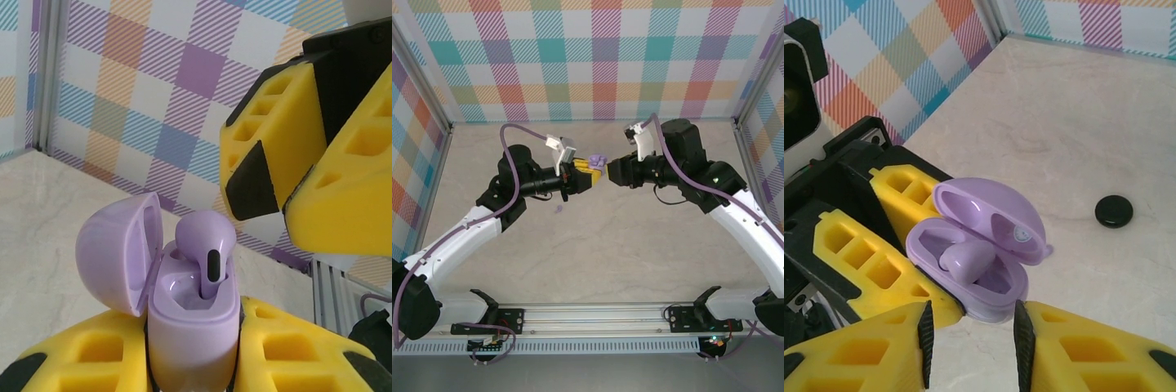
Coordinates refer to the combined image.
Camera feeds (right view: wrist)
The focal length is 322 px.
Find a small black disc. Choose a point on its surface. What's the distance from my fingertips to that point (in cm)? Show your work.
Where the fingertips would meet: pixel (973, 318), depth ≈ 9.3 cm
Small black disc: pixel (1114, 211), depth ≈ 44.1 cm
Forward = object depth - fingertip depth = 44.1 - 9.3 = 34.8 cm
Right of the fingertips ≈ 20.0 cm
Down from the fingertips ≈ -1.6 cm
Straight-line distance = √(forward² + right² + down²) = √(34.8² + 20.0² + (-1.6)²) = 40.2 cm
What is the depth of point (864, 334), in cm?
7.0
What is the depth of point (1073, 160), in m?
0.533
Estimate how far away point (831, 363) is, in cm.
6.1
